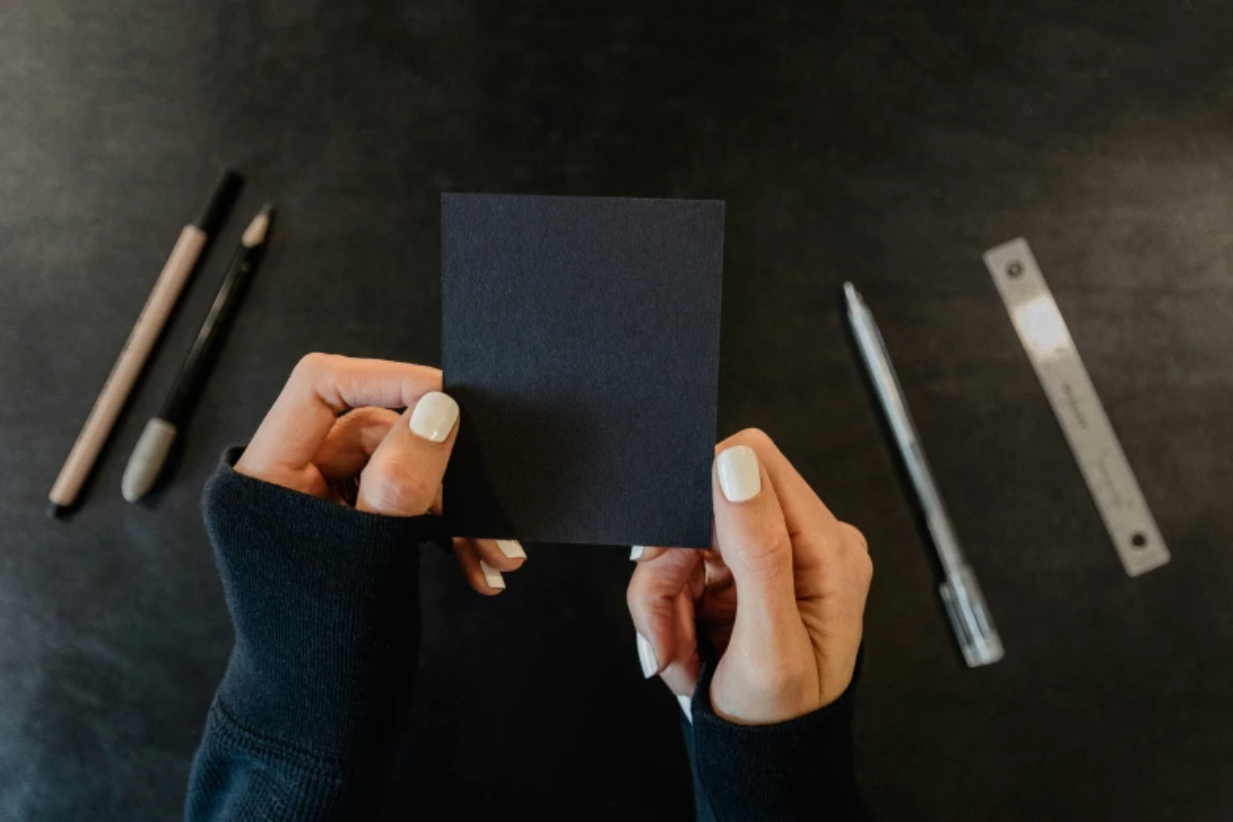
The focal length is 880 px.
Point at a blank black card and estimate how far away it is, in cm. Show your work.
Location: (580, 367)
Edges: (573, 197), (589, 540)
Apparent span = sqrt((589 - 573)^2 + (540 - 197)^2) = 343 px
True span ≈ 9.4 cm
Depth = focal length * true span / apparent span = 880 * 9.4 / 343 = 24.1 cm
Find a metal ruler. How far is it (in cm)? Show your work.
Location: (1076, 408)
Edges: (1003, 244), (1151, 569)
Apparent span = sqrt((1151 - 1003)^2 + (569 - 244)^2) = 357 px
True span ≈ 13.6 cm
Depth = focal length * true span / apparent span = 880 * 13.6 / 357 = 33.5 cm
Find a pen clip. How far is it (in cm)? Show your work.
Location: (970, 619)
Edges: (955, 573), (986, 663)
Apparent span = sqrt((986 - 955)^2 + (663 - 573)^2) = 95 px
True span ≈ 3.5 cm
Depth = focal length * true span / apparent span = 880 * 3.5 / 95 = 32.4 cm
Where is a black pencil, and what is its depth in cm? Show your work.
Location: (196, 364)
Edges: (129, 499), (268, 203)
Apparent span = sqrt((268 - 129)^2 + (499 - 203)^2) = 327 px
True span ≈ 12.4 cm
Depth = focal length * true span / apparent span = 880 * 12.4 / 327 = 33.4 cm
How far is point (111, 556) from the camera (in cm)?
33.5
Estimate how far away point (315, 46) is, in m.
0.355
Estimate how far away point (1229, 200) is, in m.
0.346
